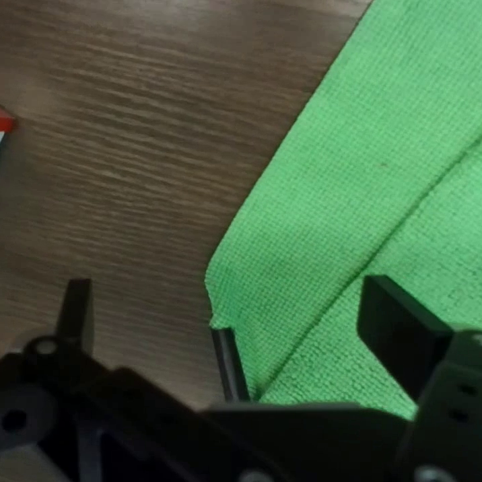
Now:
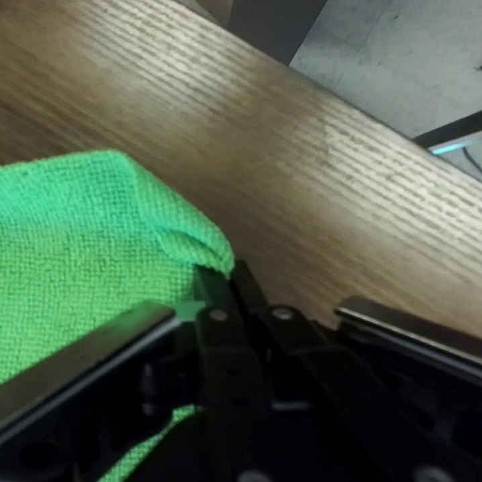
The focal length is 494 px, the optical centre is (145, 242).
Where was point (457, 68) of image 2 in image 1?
out of view
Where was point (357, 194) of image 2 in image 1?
out of view
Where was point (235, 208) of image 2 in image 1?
out of view
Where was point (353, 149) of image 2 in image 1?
out of view
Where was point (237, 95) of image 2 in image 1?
out of view
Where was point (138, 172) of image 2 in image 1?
out of view
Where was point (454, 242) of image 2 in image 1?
out of view
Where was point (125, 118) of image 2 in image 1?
out of view
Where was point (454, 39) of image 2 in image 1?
out of view
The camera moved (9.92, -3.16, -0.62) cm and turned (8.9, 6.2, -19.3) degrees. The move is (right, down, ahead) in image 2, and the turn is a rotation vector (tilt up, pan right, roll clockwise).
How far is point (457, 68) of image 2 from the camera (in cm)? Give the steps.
Same point in image 1: out of view, so can't triangulate
Depth ~ 94.8 cm
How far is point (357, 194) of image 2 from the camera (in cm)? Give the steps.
Same point in image 1: out of view, so can't triangulate
Depth ~ 19.3 cm
